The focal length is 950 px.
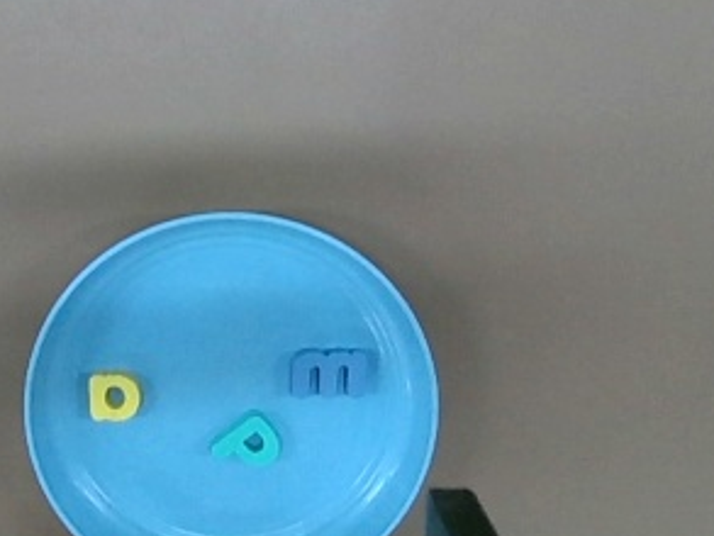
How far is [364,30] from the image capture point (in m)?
0.44

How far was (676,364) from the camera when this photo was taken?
510 millimetres

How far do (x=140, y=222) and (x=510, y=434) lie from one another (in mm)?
216

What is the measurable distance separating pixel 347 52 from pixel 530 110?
93 millimetres

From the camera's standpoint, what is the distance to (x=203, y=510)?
48.8 centimetres

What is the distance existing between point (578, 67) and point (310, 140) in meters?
0.13

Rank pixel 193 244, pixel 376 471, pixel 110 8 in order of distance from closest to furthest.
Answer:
pixel 110 8 < pixel 193 244 < pixel 376 471

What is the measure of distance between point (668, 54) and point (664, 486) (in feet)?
0.72

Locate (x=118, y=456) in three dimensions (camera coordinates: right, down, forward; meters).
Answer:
(-0.120, 0.094, 0.473)

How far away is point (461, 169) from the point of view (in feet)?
1.54

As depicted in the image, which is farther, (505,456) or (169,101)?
(505,456)

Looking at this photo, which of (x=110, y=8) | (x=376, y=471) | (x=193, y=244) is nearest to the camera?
(x=110, y=8)

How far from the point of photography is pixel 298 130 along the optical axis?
1.482 ft

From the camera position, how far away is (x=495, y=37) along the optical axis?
1.491 ft

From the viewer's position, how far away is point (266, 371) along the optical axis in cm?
47.6

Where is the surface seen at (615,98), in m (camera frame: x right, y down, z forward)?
(0.123, -0.083, 0.471)

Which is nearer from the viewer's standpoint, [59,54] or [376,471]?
[59,54]

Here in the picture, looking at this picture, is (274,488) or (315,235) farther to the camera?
(274,488)

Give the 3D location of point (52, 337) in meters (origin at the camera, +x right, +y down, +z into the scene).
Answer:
(-0.145, 0.033, 0.439)

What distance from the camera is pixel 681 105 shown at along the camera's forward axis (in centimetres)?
47.6

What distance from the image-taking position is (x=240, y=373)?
0.47 meters

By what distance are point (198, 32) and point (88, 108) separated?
6.4cm

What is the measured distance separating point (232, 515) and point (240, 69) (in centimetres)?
22.4
